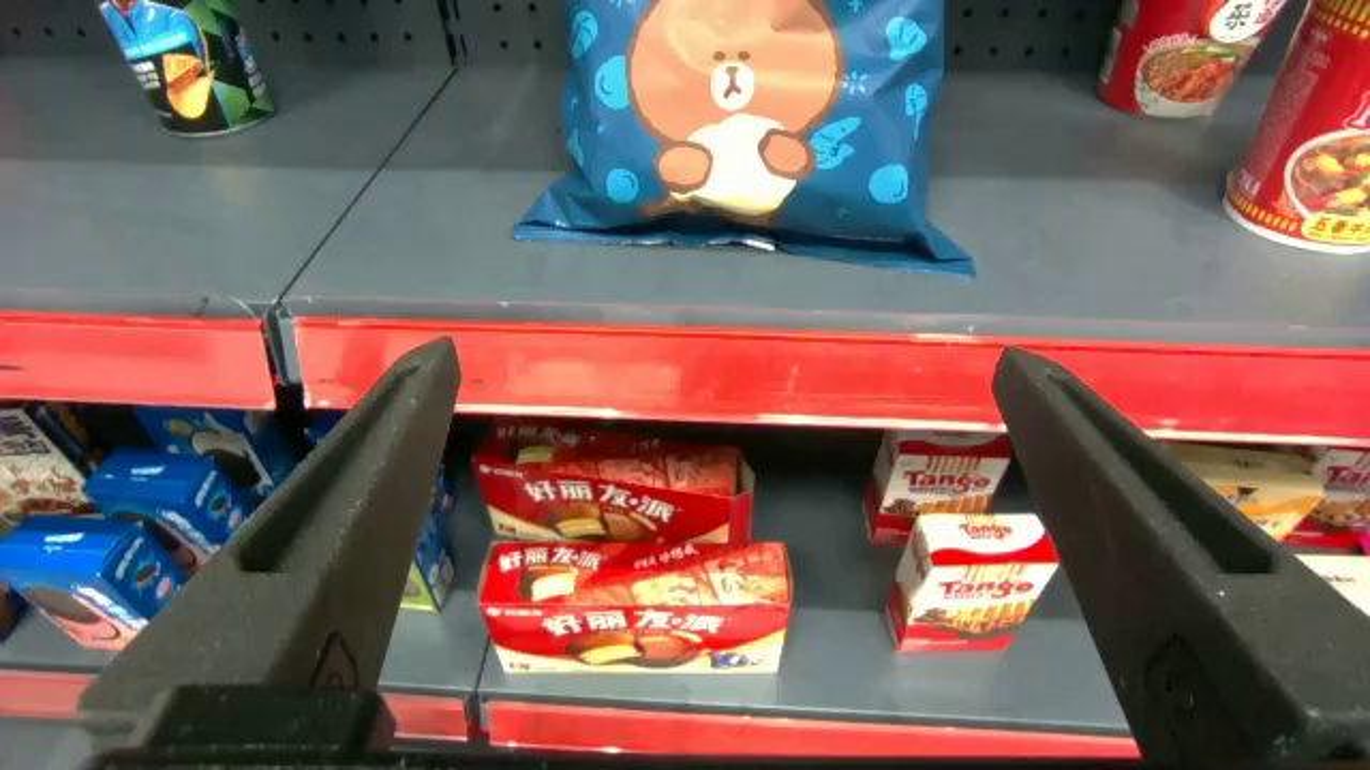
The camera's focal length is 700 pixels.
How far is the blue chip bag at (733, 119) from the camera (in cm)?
31.0
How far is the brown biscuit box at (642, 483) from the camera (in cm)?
64.1
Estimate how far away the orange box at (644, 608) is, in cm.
54.3
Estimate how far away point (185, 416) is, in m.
0.627
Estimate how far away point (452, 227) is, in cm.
35.0
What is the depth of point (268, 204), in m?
0.369
